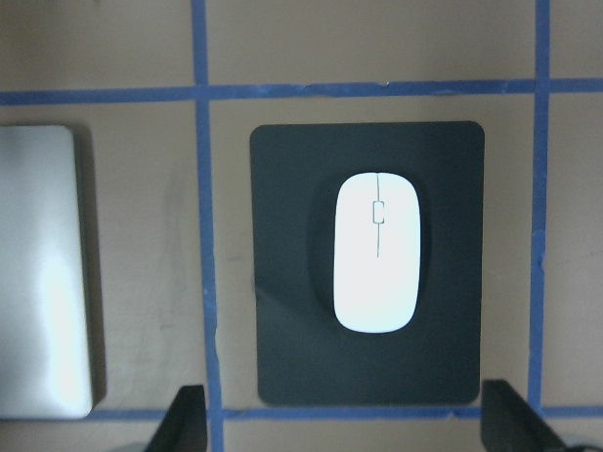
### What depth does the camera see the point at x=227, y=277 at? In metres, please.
0.332 metres

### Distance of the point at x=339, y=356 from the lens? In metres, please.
0.335 metres

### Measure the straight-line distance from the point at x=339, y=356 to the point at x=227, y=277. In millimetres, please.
101 millimetres

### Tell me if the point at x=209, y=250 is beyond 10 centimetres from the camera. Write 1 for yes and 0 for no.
1

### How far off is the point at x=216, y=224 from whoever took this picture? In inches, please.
13.0 inches

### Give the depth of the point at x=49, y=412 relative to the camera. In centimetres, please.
33.7 centimetres

